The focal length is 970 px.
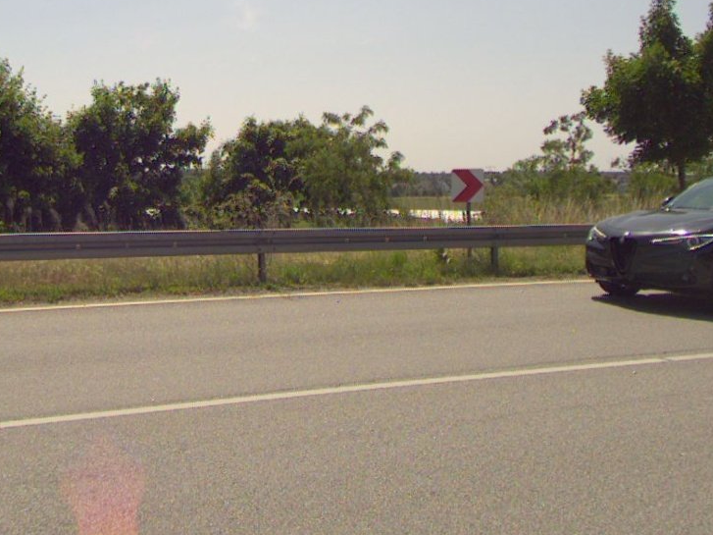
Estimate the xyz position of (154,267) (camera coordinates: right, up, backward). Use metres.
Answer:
(-2.89, -0.03, -13.68)

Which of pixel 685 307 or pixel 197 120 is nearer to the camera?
pixel 685 307

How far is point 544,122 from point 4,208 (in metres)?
25.2

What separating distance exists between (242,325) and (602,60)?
23.4 m

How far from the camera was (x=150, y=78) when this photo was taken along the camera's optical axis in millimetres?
34395

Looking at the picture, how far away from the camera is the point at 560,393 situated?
745 cm

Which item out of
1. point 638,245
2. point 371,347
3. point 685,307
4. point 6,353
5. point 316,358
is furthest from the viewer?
point 638,245

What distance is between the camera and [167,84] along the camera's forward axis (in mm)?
34477

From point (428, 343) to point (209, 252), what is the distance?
4.78 metres

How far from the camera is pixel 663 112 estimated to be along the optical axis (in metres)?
30.1

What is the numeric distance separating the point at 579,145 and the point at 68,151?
22.7 m

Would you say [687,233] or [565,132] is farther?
[565,132]

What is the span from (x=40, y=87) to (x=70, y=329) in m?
23.5

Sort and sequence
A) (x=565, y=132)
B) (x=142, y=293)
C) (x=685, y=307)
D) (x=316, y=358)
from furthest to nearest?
(x=565, y=132), (x=685, y=307), (x=142, y=293), (x=316, y=358)

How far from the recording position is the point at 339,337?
29.5ft

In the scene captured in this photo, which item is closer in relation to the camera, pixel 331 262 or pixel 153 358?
pixel 153 358

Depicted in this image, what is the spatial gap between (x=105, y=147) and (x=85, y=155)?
1524 millimetres

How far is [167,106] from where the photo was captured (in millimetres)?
33187

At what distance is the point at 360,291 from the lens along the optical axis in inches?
478

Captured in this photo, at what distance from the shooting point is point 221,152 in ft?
127

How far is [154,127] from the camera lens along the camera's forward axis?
32014 mm

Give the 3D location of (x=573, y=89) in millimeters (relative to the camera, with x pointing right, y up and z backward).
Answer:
(6600, 5445, -32391)

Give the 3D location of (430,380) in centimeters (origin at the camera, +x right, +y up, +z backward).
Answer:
(50, -80, -758)
